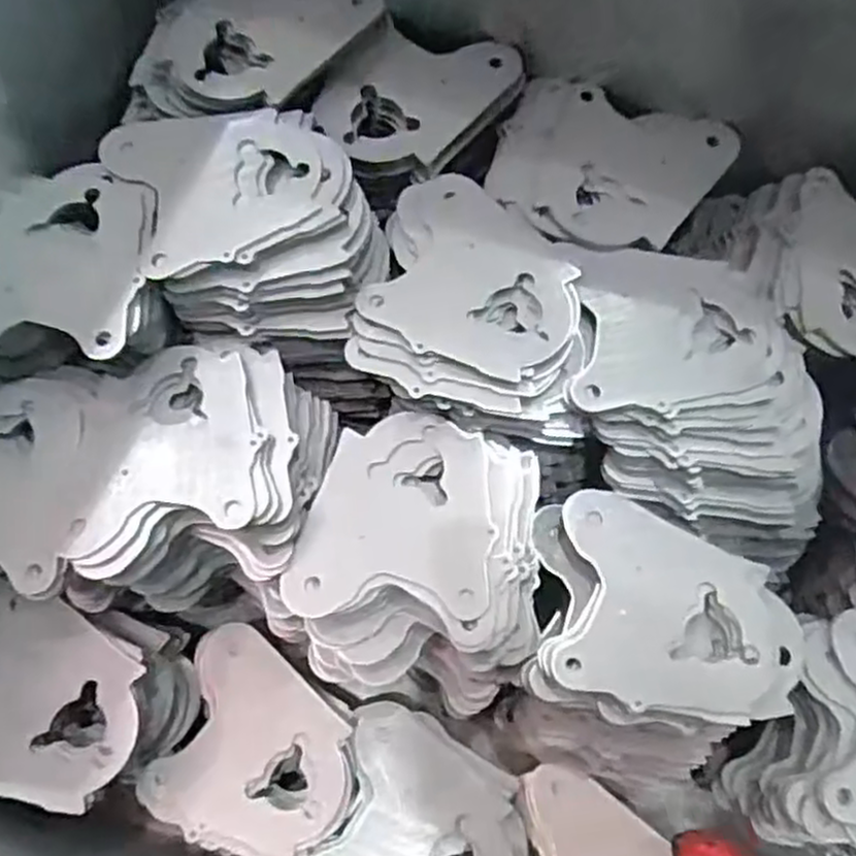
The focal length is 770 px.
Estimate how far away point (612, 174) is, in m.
0.604
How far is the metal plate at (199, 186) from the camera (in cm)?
55.3
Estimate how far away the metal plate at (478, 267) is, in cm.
54.9
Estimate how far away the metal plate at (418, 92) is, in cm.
60.8
